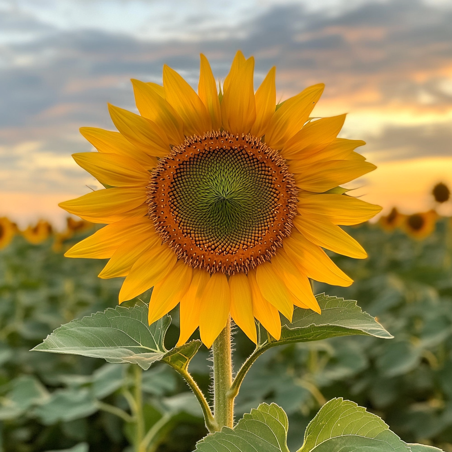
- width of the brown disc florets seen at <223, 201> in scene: 10 centimeters
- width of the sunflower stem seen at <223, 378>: 1 centimeter
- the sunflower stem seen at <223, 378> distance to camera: 50 centimeters
